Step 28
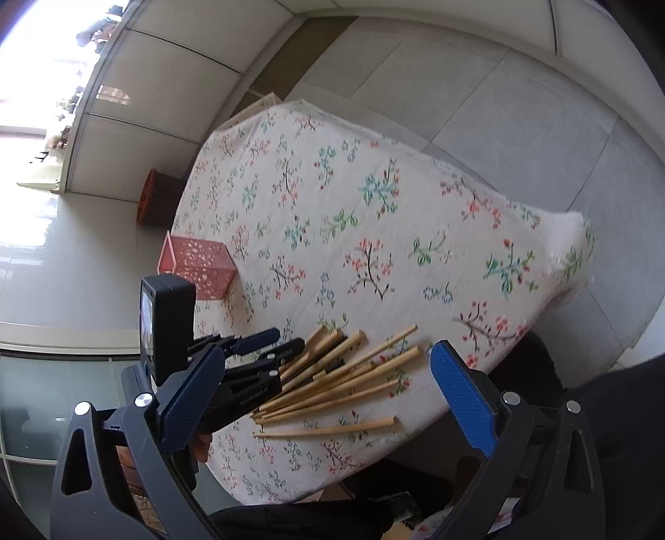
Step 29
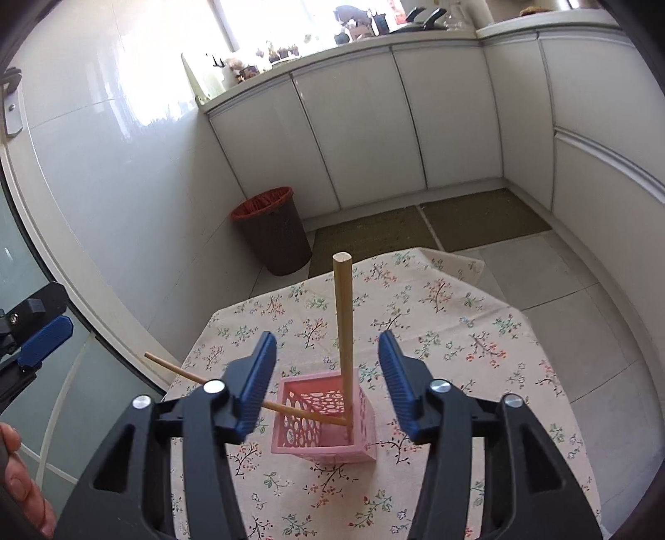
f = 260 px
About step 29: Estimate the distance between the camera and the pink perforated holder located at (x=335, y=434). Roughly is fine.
It's roughly 0.25 m from the lens.
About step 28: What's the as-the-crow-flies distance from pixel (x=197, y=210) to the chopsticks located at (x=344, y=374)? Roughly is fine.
About 0.44 m.
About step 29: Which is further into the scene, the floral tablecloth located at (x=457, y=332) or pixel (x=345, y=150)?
Pixel (x=345, y=150) is further away.
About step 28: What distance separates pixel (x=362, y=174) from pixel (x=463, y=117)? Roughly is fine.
About 0.37 m, straight-line.
